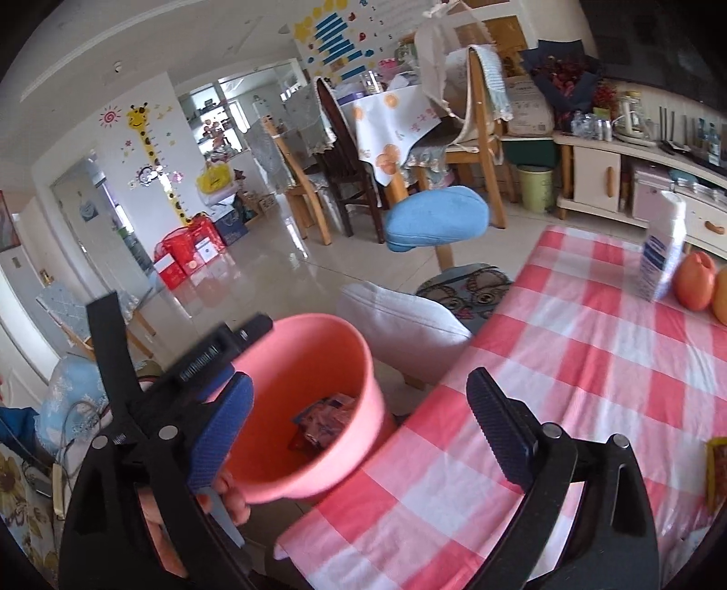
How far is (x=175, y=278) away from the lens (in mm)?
2395

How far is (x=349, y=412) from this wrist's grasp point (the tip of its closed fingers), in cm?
27.6

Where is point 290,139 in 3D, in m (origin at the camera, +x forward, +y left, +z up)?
(1.415, 0.402, 0.920)

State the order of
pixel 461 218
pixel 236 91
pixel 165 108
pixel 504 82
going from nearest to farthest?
pixel 461 218 → pixel 504 82 → pixel 165 108 → pixel 236 91

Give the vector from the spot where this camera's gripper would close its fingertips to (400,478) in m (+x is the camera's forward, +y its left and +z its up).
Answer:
(0.068, -0.034, -0.118)

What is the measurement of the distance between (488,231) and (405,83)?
85.2 cm

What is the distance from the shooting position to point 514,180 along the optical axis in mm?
1325

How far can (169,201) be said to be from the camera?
2421 mm

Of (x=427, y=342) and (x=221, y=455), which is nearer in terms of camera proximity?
(x=221, y=455)

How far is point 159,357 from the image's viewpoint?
146.7 cm

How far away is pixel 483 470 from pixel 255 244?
2.58 m

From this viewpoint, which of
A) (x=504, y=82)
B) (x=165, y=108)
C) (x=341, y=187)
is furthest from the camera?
(x=165, y=108)

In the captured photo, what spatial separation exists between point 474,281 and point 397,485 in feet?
1.80

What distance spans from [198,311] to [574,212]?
2.47 meters

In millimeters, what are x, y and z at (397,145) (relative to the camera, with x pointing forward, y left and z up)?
(1119, -173, 679)

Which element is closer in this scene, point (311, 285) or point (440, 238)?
point (440, 238)

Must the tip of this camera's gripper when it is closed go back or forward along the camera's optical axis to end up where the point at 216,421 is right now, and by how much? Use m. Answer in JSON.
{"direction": "back", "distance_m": 0.051}

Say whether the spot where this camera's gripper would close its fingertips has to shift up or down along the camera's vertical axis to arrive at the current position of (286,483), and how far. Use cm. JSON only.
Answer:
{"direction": "down", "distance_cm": 10.5}

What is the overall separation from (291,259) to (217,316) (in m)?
0.62

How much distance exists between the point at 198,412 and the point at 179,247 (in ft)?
9.50

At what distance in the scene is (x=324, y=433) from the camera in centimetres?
36.8

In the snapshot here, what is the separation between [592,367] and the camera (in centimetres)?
19.7

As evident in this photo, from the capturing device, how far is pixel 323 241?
178.0 cm

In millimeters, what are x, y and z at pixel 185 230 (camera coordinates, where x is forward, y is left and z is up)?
(2435, 1809, 682)

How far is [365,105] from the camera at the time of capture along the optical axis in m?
1.02

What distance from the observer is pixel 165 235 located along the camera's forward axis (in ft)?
8.08
